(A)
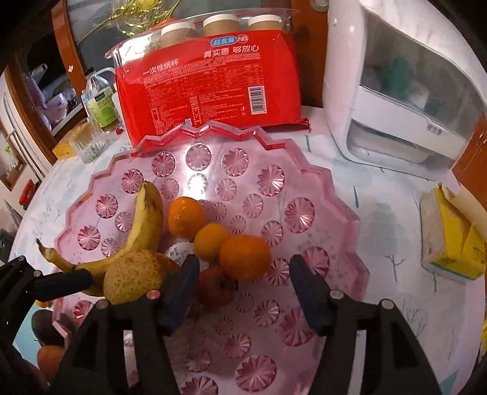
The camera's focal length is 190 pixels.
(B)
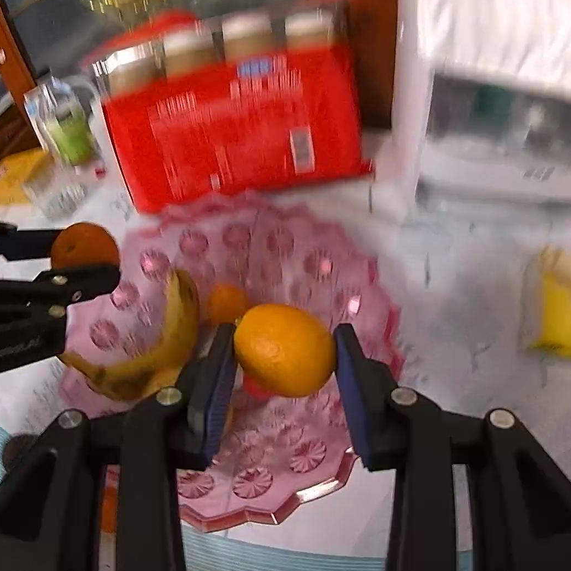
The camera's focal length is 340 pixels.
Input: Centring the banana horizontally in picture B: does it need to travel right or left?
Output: right
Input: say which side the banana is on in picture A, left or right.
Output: left
